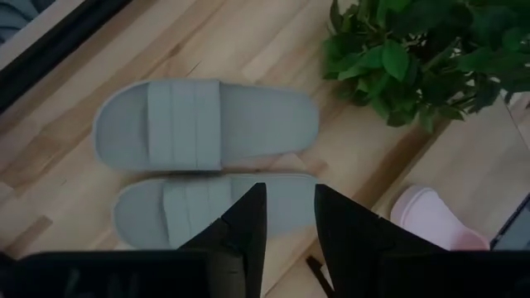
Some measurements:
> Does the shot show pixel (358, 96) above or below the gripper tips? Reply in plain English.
In the shot, pixel (358, 96) is above the gripper tips.
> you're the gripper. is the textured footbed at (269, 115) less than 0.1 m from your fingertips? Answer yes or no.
No.
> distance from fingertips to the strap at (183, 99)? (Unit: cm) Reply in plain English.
Measured from the fingertips, the strap at (183, 99) is 19.1 cm away.
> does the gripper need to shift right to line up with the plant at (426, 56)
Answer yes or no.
Yes.
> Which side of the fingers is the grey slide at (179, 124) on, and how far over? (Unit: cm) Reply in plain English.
The side-to-side move that centers the gripper on the grey slide at (179, 124) is 9.7 cm left.
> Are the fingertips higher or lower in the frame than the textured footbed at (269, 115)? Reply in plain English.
The fingertips are lower in the frame.
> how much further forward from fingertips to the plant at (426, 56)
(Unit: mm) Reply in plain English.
The along-axis distance from the fingertips to the plant at (426, 56) works out to 180 mm.
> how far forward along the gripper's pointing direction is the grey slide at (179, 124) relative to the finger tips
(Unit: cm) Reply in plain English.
The along-axis distance from the fingertips to the grey slide at (179, 124) works out to 16.1 cm.
